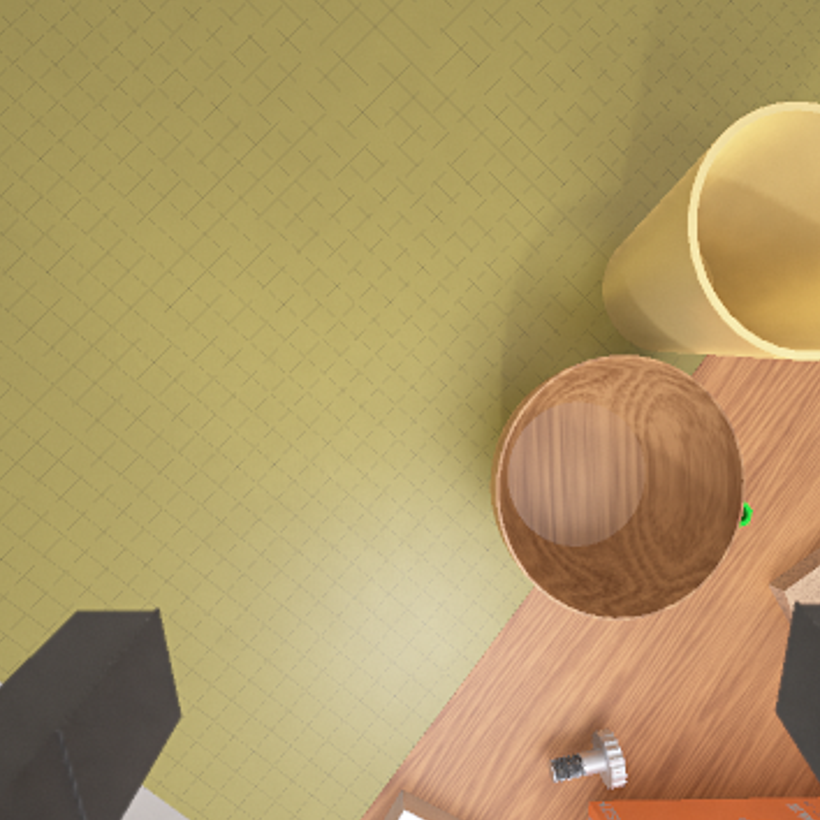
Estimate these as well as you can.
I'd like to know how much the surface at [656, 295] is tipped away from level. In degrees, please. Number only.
82
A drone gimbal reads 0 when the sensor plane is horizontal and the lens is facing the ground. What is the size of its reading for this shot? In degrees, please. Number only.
5
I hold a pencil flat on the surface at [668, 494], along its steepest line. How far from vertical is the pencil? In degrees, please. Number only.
28
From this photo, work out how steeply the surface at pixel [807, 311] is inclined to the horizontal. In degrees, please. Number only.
82
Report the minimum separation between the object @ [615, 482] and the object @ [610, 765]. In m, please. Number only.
0.077
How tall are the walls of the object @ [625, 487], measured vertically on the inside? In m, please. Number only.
0.052
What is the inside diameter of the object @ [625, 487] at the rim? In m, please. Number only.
0.103
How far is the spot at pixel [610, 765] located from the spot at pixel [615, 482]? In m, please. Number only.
0.129
